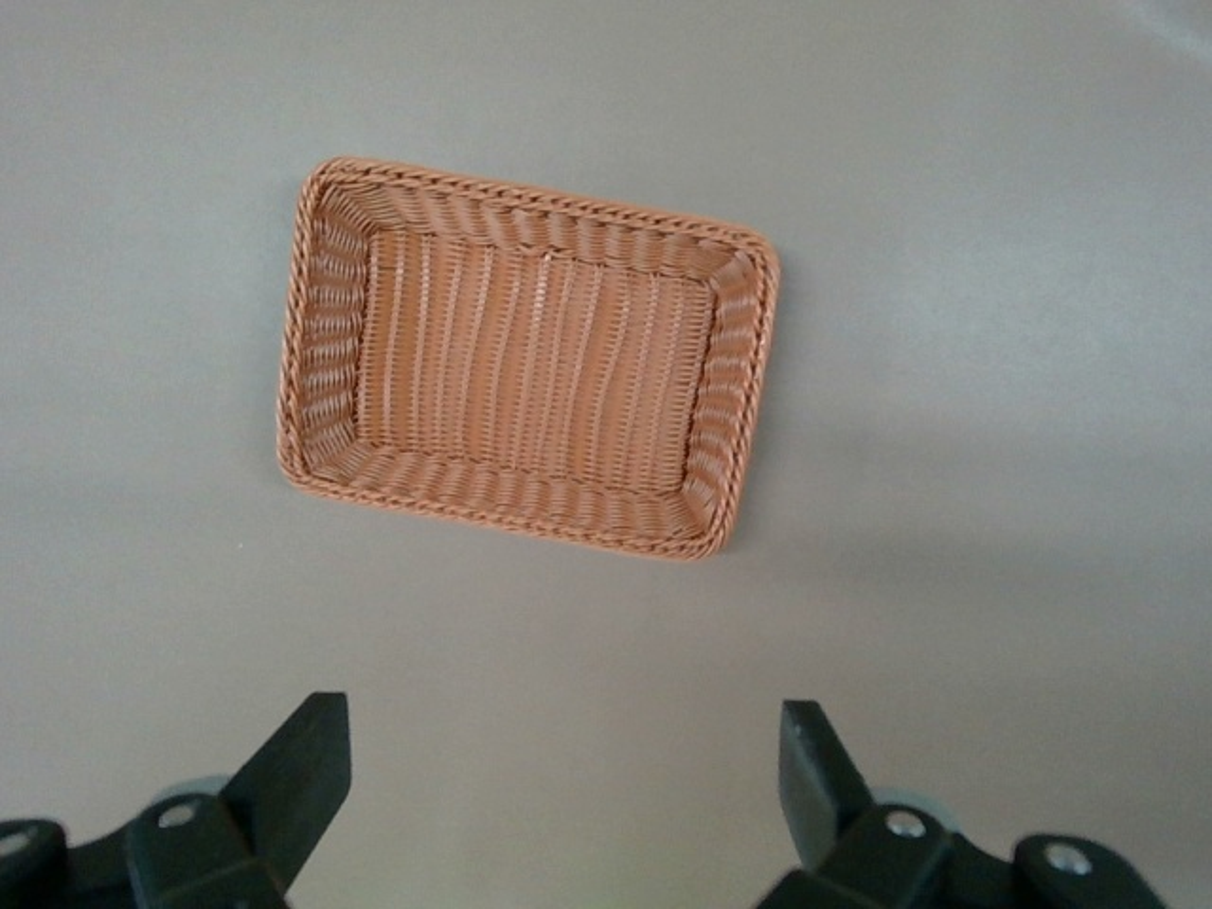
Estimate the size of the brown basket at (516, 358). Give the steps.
True size ≈ 34.4 cm
Opposite edges: (288, 316), (755, 401)
Apparent size = √((755 - 288)² + (401 - 316)²) = 475 px
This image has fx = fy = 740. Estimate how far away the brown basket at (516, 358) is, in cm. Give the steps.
Distance from the camera = focal length · true size / apparent size = 740 · 34.4 / 475 = 53.6 cm
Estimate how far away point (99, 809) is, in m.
0.661
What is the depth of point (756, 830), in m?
0.653
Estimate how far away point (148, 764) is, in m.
0.654
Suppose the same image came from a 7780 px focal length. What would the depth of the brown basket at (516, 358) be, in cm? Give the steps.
Distance from the camera = focal length · true size / apparent size = 7780 · 34.4 / 475 = 563.4 cm
